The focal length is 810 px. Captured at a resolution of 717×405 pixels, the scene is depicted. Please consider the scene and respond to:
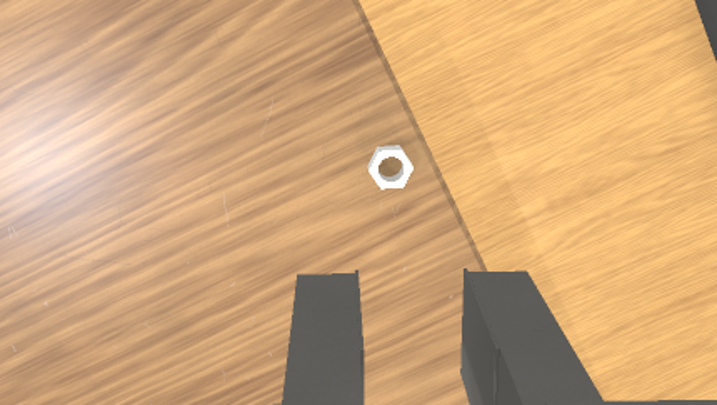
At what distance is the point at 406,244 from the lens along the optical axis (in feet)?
0.931

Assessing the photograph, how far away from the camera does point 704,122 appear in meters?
0.949

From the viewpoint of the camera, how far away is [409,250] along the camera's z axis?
11.21 inches

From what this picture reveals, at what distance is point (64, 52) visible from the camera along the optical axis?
0.257 m

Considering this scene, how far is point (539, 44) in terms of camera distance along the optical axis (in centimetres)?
91.0

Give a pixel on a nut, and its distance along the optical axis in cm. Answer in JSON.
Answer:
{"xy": [396, 179], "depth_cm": 27.2}

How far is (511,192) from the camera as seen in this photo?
3.152 ft

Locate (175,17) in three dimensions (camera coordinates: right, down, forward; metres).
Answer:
(-0.058, -0.059, 0.256)

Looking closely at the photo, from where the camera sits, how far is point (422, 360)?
0.298 metres

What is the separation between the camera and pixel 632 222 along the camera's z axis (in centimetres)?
98.1
